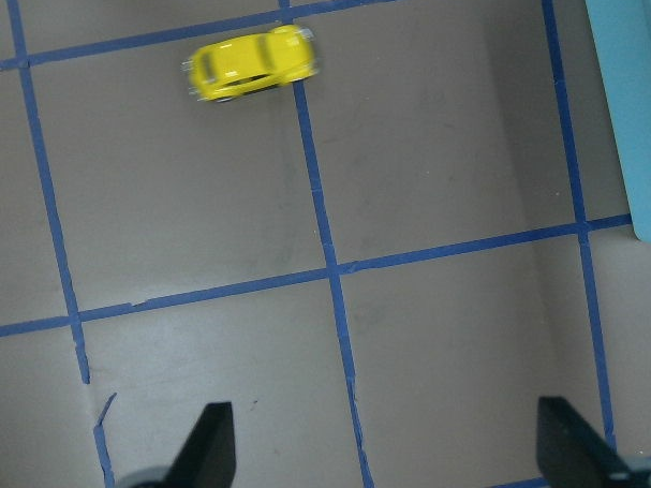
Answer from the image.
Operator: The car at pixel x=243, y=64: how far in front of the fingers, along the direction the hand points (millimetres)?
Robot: 286 mm along the approach axis.
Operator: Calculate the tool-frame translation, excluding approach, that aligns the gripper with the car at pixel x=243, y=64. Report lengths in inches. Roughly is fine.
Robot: You'd move 4 in left and 7 in up.
